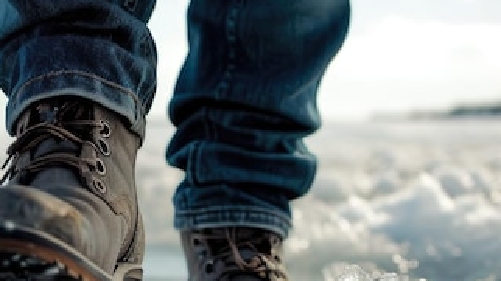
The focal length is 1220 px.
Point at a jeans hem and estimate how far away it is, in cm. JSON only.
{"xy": [80, 90], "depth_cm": 97.6}
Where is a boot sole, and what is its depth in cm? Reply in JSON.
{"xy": [28, 275], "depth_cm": 84.3}
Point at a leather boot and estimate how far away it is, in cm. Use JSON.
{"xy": [52, 219], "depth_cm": 84.5}
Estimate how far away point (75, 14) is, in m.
0.99
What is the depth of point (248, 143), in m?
1.21
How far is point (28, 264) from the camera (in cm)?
83.2
